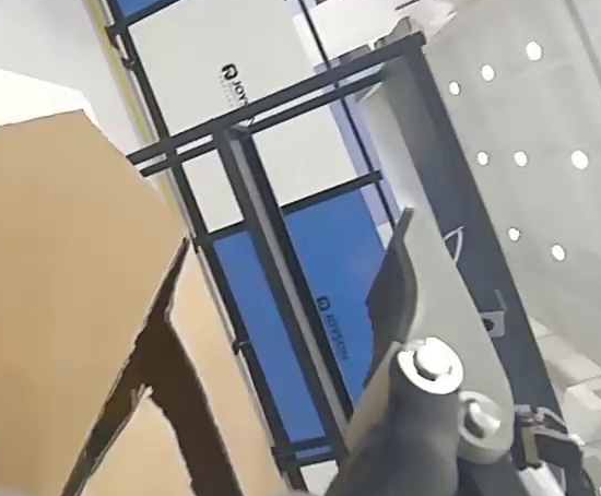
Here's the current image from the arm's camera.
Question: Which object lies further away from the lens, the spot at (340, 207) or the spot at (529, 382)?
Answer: the spot at (340, 207)

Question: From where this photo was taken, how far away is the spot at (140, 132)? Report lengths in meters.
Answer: approx. 2.99 m

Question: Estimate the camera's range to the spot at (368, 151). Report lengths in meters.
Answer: approx. 3.15 m

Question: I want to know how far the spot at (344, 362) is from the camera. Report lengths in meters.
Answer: approx. 3.35 m

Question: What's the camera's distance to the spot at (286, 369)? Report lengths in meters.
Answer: approx. 3.32 m

